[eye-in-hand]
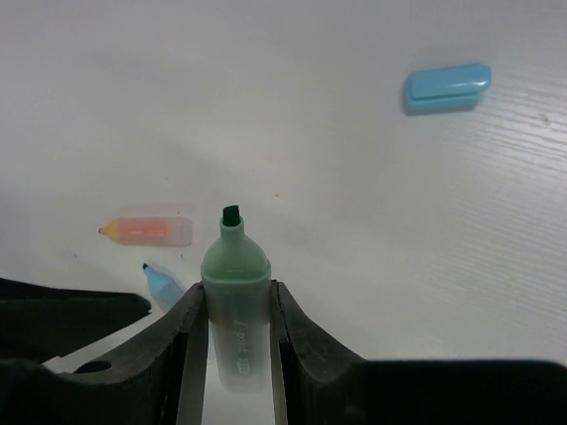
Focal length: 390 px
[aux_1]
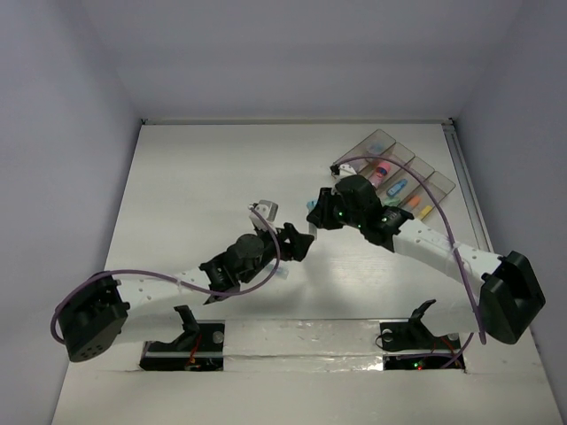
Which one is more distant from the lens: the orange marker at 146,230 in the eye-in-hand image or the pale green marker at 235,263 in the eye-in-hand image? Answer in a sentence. Between the orange marker at 146,230 in the eye-in-hand image and the pale green marker at 235,263 in the eye-in-hand image, the one lying at greater depth is the orange marker.
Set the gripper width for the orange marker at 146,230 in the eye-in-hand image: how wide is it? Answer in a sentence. Measured across, the orange marker at 146,230 in the eye-in-hand image comes to 0.9 inches.
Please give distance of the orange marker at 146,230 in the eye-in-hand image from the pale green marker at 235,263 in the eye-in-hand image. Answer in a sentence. The Euclidean distance from the orange marker at 146,230 in the eye-in-hand image to the pale green marker at 235,263 in the eye-in-hand image measures 8.9 inches.
